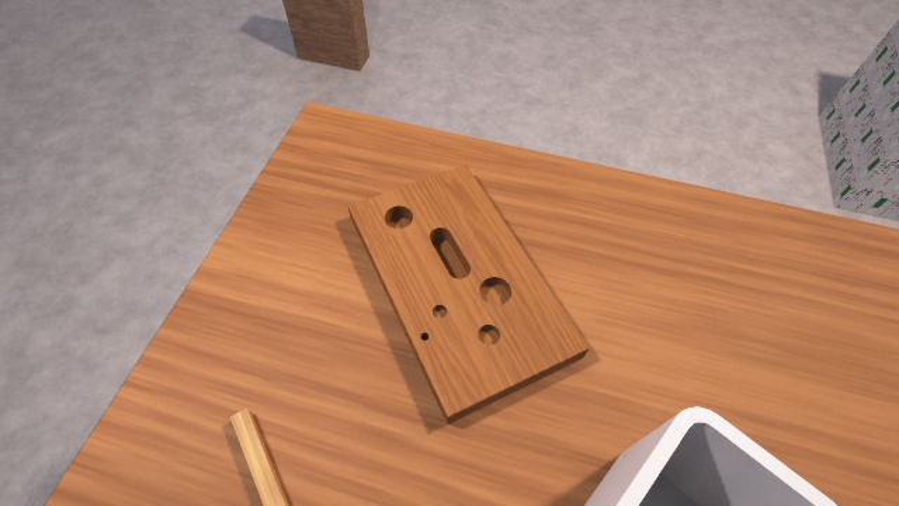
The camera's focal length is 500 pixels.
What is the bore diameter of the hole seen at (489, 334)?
around 0.014 m
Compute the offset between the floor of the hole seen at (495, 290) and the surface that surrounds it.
around 0.009 m
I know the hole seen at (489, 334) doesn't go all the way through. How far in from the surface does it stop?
around 0.007 m
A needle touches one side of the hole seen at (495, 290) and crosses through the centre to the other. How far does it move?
around 0.021 m
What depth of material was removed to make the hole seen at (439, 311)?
around 0.005 m
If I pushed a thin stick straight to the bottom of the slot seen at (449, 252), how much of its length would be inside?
around 0.014 m
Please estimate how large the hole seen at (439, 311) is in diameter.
around 0.009 m
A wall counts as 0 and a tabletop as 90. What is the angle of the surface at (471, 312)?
around 90 deg
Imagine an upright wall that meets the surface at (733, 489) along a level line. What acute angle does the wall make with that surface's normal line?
around 90 deg
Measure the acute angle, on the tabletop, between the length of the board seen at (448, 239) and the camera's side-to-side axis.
around 64 deg
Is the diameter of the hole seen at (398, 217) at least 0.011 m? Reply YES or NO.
YES
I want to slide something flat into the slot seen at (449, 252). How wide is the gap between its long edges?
around 0.016 m
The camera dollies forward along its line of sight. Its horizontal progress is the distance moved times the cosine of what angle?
around 57 deg
